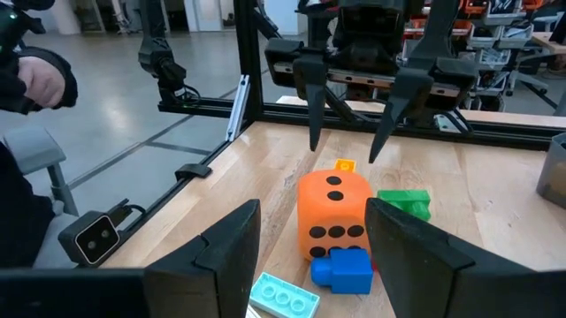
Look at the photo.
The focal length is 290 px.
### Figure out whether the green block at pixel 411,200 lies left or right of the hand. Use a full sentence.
In this image, the green block at pixel 411,200 sits on the gripper's right.

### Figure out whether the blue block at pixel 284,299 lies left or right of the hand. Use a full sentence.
In this image, the blue block at pixel 284,299 sits on the gripper's left.

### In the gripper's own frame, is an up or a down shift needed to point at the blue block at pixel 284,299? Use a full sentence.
For pointing at the blue block at pixel 284,299, the required vertical shift in the gripper's frame is down.

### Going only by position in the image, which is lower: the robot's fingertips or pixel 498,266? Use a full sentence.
Pixel 498,266 is lower in the image.

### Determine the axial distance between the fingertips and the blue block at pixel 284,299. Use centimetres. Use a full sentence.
Measured along the approach axis, the fingertips are short of the blue block at pixel 284,299 by 11 cm.

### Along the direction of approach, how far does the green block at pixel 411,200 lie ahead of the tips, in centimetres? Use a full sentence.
Looking down the gripper's axis, the fingertips are behind the green block at pixel 411,200 by 22 cm.

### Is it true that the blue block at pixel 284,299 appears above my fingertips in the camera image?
No.

